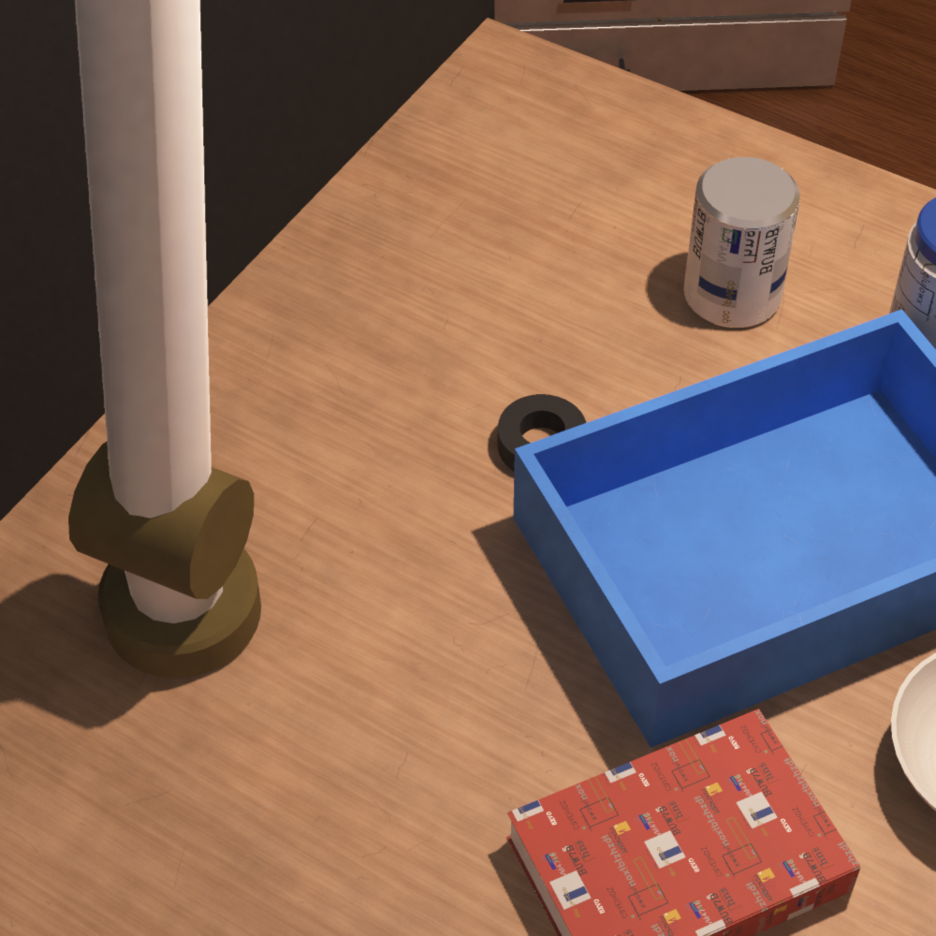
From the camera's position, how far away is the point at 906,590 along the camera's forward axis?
1170 mm

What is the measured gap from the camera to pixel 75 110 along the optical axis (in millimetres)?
1169

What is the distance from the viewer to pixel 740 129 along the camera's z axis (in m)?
1.542

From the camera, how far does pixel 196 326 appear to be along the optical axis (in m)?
1.041

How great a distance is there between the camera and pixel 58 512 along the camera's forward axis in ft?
4.250

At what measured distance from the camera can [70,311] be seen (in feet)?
4.128

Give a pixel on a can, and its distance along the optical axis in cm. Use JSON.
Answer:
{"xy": [740, 241], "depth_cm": 132.9}

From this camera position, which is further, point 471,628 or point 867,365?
point 867,365

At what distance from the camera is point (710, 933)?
106.7cm

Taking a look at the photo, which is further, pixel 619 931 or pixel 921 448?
pixel 921 448

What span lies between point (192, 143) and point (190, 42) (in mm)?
58

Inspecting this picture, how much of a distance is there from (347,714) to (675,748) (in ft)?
0.688

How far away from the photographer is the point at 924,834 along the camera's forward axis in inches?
44.84

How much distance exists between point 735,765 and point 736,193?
0.426 m

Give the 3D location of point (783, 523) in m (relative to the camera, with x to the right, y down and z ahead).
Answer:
(0.216, 0.038, 1.284)

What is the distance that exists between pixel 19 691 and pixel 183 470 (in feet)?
0.704

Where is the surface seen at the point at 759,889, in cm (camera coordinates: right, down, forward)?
(16.8, 24.3, 108.3)

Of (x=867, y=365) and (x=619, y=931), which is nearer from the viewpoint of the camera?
(x=619, y=931)
